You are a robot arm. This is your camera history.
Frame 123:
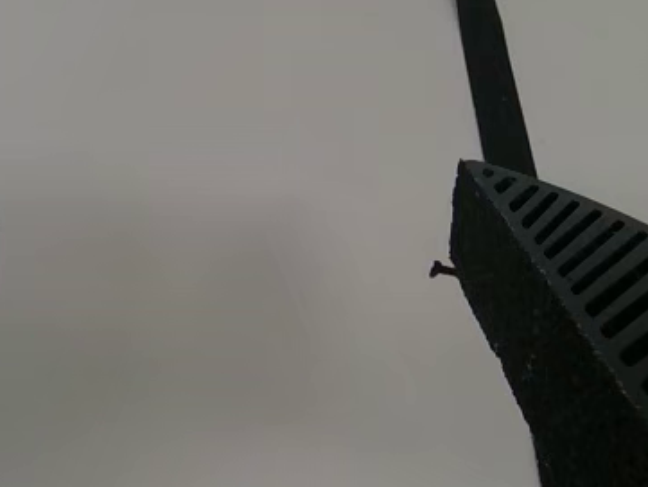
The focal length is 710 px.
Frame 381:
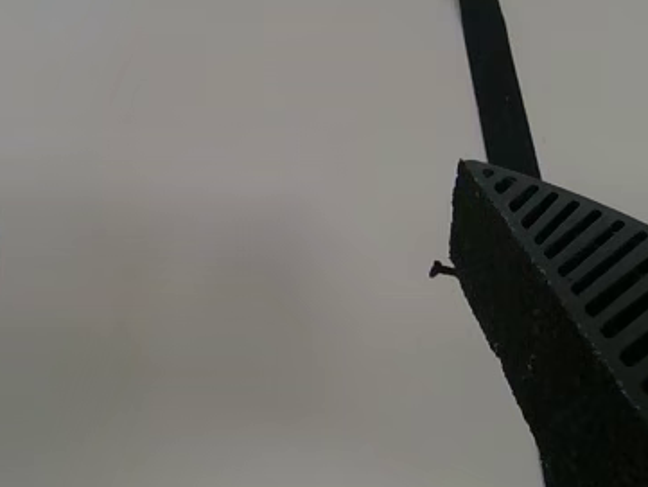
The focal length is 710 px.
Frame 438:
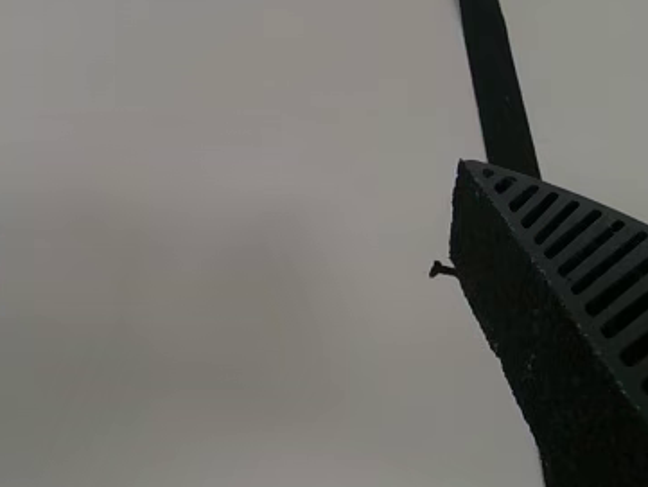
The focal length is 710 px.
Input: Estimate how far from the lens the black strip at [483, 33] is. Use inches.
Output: approx. 16.1 in
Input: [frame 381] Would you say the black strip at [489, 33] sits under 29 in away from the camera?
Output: yep
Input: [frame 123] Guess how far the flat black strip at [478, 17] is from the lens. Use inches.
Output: approx. 16.4 in
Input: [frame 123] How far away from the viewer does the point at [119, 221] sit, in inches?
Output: approx. 12.7 in
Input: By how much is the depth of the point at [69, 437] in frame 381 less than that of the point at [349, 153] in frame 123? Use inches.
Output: 3.3 in
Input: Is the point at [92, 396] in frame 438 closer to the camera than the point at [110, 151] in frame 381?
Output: yep
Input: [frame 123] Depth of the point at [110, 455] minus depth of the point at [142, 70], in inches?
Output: approx. -4.3 in
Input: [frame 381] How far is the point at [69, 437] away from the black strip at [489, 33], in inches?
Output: approx. 12.2 in
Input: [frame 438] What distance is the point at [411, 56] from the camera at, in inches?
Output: approx. 15.6 in
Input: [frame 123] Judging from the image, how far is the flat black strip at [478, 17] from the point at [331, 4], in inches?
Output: approx. 3.4 in
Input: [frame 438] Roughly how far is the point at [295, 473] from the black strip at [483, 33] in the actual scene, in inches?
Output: approx. 10.7 in
